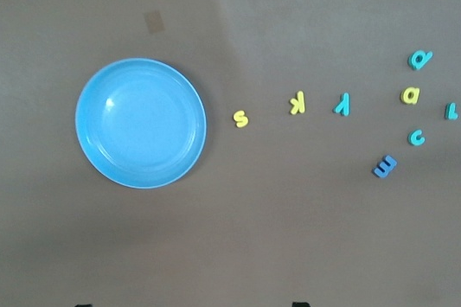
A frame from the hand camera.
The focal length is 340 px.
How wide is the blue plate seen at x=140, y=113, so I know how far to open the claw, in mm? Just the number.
196

